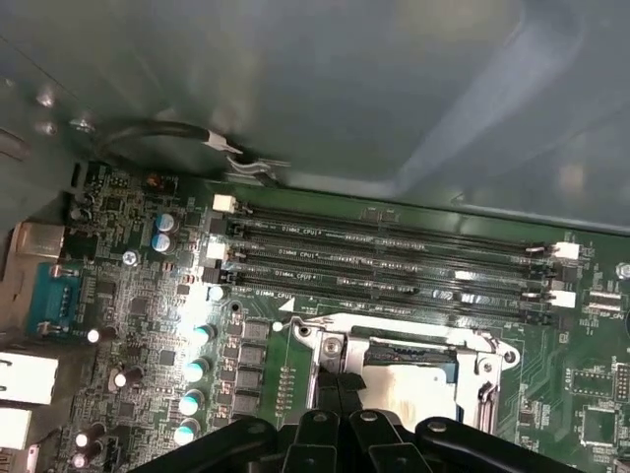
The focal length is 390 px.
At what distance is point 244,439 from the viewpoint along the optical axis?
101 mm

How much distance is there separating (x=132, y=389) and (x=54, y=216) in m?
0.082

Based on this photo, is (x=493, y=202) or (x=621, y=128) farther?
(x=493, y=202)

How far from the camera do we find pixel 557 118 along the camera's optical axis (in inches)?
3.44

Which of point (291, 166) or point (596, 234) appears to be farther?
point (596, 234)

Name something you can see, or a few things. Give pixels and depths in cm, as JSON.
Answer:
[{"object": "cpu cover", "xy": [330, 346], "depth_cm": 17.0}, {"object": "case walls", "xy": [346, 89], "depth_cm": 9.4}]

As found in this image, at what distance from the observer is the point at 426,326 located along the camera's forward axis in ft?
0.578

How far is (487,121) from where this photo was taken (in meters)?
0.094

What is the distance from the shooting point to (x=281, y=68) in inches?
3.49

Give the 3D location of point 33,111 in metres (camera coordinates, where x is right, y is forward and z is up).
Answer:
(-0.080, 0.111, 0.037)

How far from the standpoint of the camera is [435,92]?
89 mm

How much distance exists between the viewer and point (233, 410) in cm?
16.6

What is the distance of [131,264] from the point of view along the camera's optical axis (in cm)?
17.4

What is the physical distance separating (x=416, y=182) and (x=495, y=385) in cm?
9.7

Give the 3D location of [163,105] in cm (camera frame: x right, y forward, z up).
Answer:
(-4.4, 11.4, 4.0)

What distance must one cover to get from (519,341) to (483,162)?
101 mm

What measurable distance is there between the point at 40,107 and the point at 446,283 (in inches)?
6.50

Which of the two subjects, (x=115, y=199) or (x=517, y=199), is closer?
(x=517, y=199)
